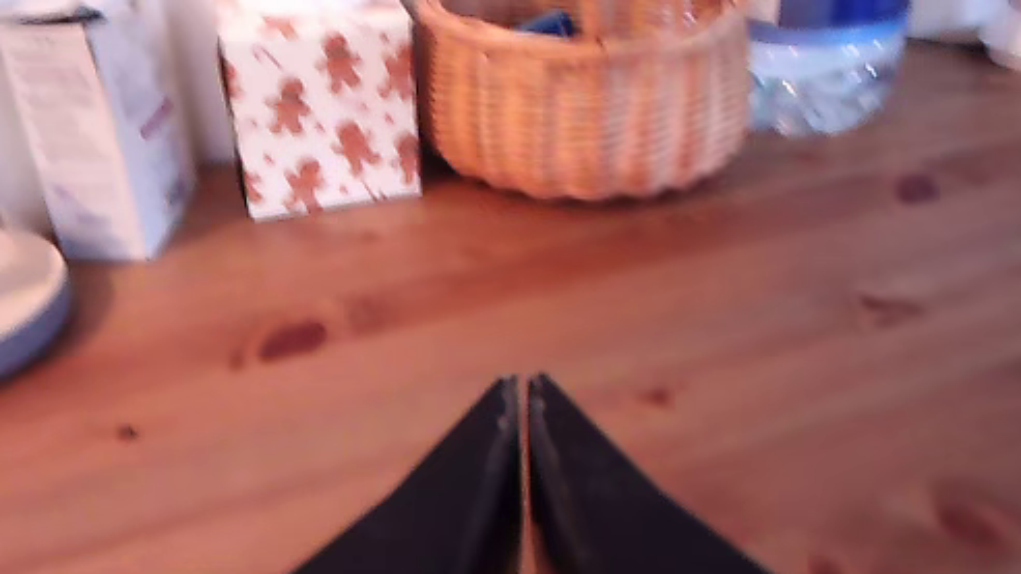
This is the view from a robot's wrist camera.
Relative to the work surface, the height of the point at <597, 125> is 6.8 cm.
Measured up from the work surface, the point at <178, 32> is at 10.2 cm.
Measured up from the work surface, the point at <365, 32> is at 11.9 cm.
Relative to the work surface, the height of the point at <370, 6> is 12.5 cm.
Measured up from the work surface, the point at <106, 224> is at 2.8 cm.
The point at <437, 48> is 10.4 cm above the work surface.
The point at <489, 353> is 0.0 cm above the work surface.
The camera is 31.3 cm above the work surface.
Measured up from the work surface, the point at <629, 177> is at 2.8 cm.
